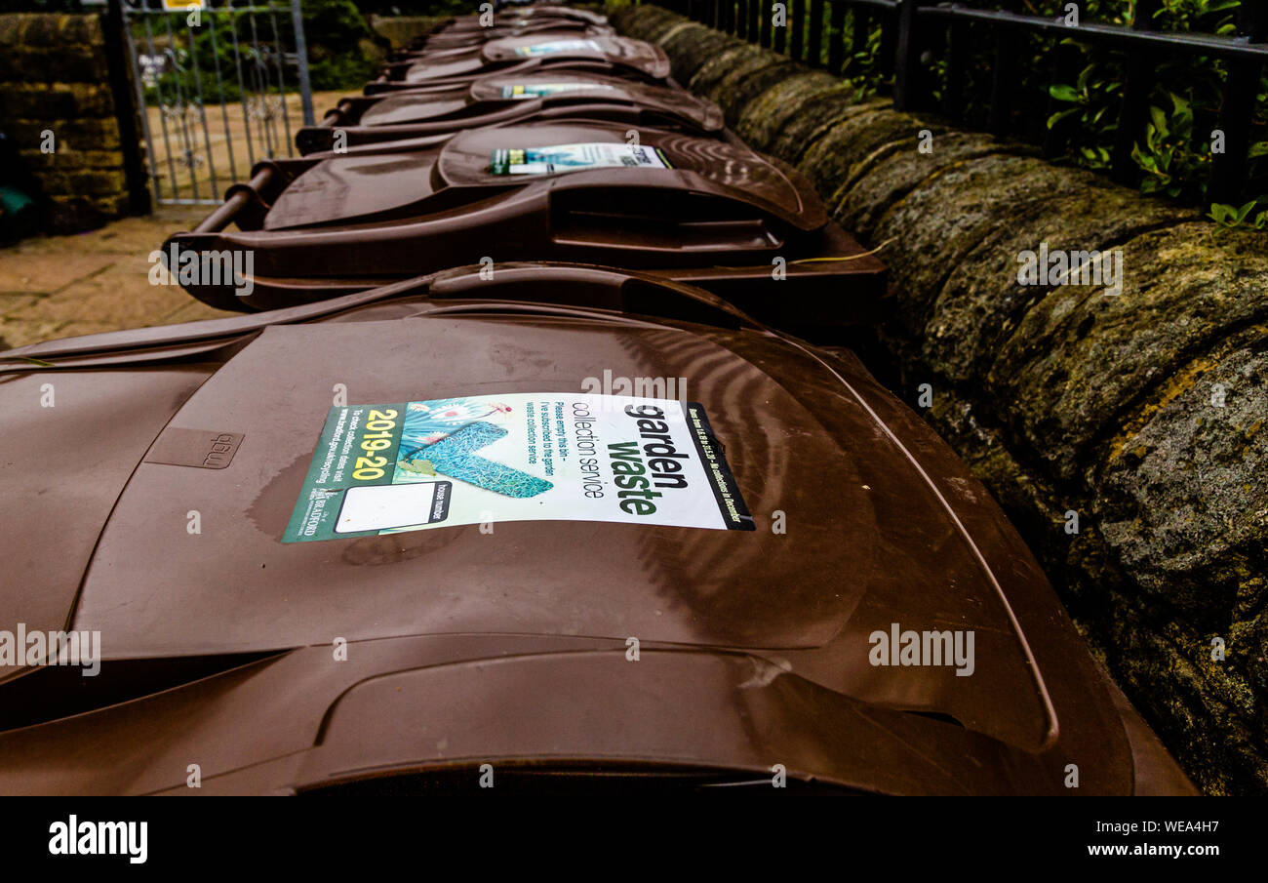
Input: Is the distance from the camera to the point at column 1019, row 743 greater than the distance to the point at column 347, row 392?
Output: No.
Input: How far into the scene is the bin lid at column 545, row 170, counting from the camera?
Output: ~152.4 centimeters.
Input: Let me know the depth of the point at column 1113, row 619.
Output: ~104.9 centimeters.
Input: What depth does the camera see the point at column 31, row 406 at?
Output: ~106.6 centimeters.
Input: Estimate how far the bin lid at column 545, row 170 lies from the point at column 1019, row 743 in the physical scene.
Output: ~91.8 centimeters.
